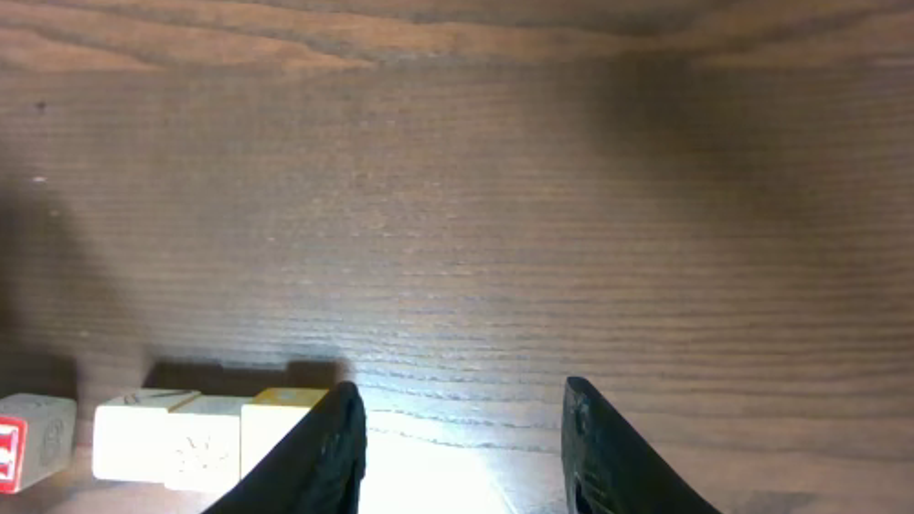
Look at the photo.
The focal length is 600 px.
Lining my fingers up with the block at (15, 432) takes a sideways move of 17.7 cm to the left.
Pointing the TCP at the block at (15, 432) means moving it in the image down.
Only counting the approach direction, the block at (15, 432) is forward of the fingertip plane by 10.6 cm.
